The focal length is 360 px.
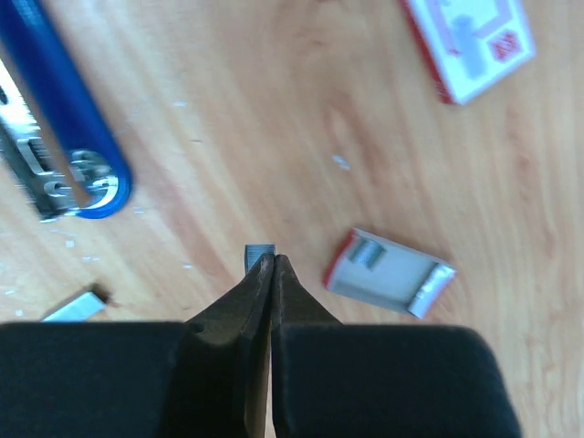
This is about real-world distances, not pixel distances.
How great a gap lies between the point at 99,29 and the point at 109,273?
117 millimetres

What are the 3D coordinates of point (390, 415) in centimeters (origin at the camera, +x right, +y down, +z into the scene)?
(0.8, 1.6, 2.9)

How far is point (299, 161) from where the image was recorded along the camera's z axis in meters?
0.174

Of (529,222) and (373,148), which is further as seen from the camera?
(529,222)

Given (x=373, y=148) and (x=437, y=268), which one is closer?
(x=373, y=148)

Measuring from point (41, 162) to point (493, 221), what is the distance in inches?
8.79

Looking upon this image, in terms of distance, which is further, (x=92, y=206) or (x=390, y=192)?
(x=390, y=192)

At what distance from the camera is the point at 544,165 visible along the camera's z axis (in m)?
0.191

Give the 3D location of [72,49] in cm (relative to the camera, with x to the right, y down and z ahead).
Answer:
(-8.8, -6.8, 14.3)

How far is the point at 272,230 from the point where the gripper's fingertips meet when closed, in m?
0.042

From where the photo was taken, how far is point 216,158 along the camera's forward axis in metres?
0.169

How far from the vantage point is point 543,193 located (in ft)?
0.651

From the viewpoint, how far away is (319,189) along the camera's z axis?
0.182m

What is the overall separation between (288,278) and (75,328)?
0.269 ft

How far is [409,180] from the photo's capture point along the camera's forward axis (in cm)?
18.5

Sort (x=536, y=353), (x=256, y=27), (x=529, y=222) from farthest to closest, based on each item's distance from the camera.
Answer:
(x=536, y=353)
(x=529, y=222)
(x=256, y=27)

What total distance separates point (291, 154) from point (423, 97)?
0.224 feet

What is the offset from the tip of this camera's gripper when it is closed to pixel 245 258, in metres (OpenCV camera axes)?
(-0.017, 0.003, 0.042)

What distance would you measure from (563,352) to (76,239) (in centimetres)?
33.3

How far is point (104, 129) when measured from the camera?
0.506 feet

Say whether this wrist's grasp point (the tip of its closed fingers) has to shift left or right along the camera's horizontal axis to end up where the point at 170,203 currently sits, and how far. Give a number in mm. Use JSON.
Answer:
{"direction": "left", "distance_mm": 53}

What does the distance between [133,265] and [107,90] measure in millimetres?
89

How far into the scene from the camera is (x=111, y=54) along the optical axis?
5.73 inches

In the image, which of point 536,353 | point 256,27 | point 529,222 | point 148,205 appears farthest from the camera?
point 536,353

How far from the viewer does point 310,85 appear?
0.160 m

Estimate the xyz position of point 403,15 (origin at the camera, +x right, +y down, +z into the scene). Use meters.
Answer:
(0.049, -0.086, 0.151)

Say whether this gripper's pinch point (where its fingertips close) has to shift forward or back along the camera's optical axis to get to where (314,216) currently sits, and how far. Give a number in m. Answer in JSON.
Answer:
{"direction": "forward", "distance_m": 0.039}
